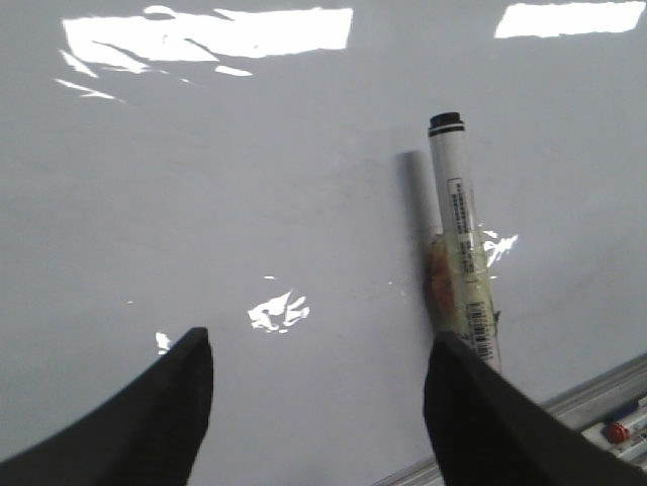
fingertips—the marker seen at x=472, y=321 distance? Use a full sentence.
The distance separating the marker seen at x=472, y=321 from the fingertips is 11.5 cm.
